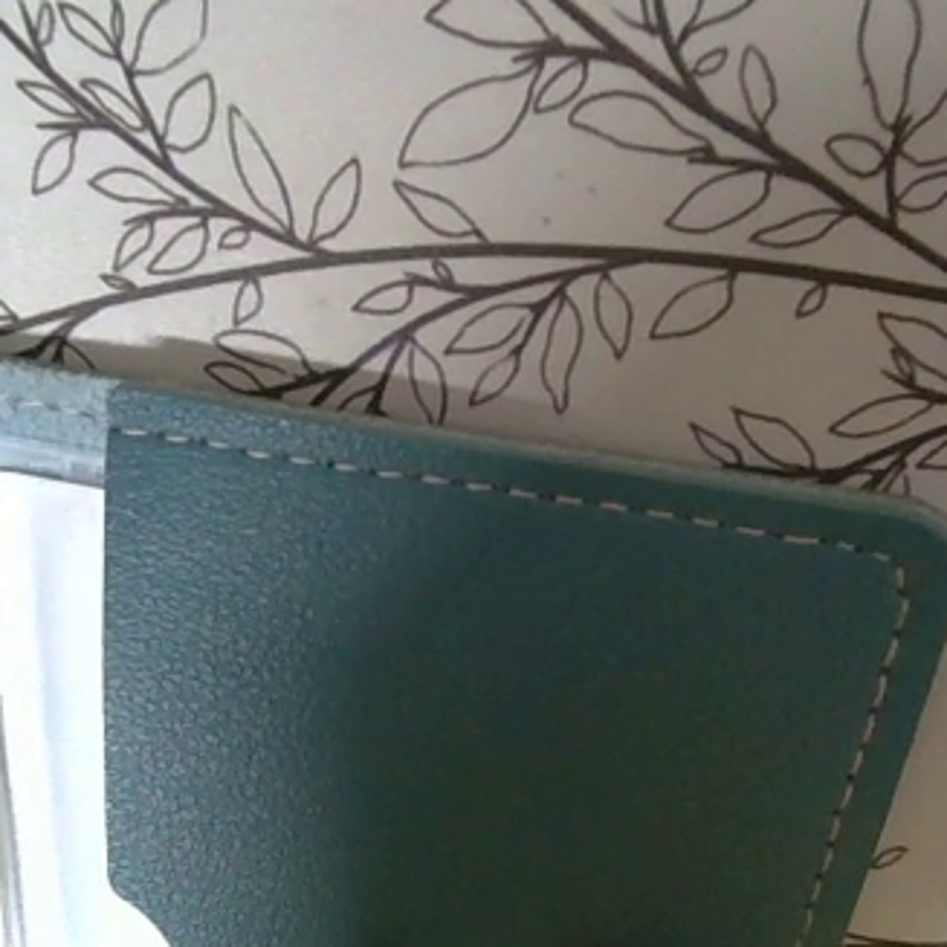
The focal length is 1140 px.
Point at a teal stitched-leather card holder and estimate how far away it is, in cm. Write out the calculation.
Position in the image: (473, 713)
Opposite edges: (112, 807), (846, 915)
Size in the image = √((846 - 112)² + (915 - 807)²) = 742 px
Actual size ≈ 5.8 cm
Distance = focal length · actual size / size in the image = 1140 · 5.8 / 742 = 8.9 cm
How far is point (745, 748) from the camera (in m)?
0.08
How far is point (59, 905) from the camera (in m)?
0.10
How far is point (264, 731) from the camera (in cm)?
8.6
